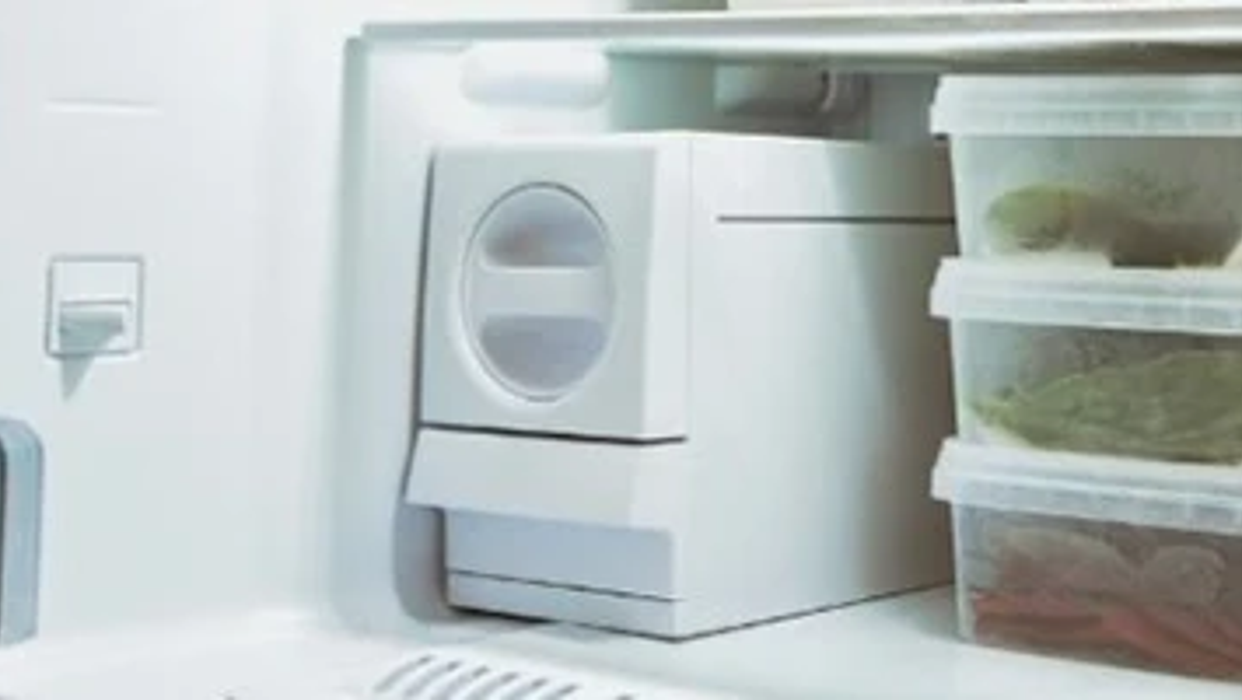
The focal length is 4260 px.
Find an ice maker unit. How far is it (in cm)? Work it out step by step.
Location: (680, 379)
Edges: (421, 400), (946, 351)
Apparent size = √((946 − 421)² + (400 − 351)²) = 527 px
Physical size ≈ 19.0 cm
Distance = focal length × physical size / apparent size = 4260 × 19.0 / 527 = 153.6 cm
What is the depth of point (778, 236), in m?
1.548
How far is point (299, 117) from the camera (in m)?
1.504
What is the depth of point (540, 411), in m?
1.520
